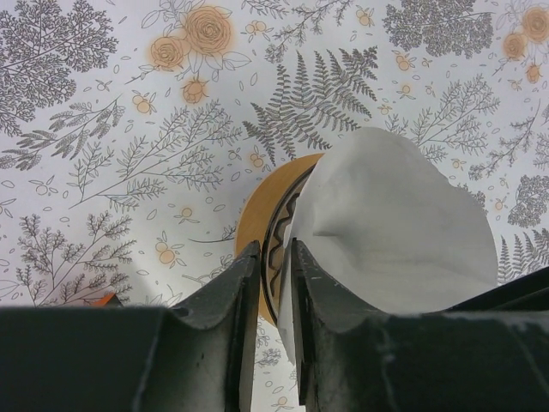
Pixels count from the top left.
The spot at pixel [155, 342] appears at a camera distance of 3 cm.
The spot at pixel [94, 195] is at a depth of 28 cm.
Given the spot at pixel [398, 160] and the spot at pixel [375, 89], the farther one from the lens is the spot at pixel [375, 89].
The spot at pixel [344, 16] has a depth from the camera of 33 cm.
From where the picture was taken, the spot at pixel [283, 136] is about 32 cm away.
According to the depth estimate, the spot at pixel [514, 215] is 38 cm from the camera.
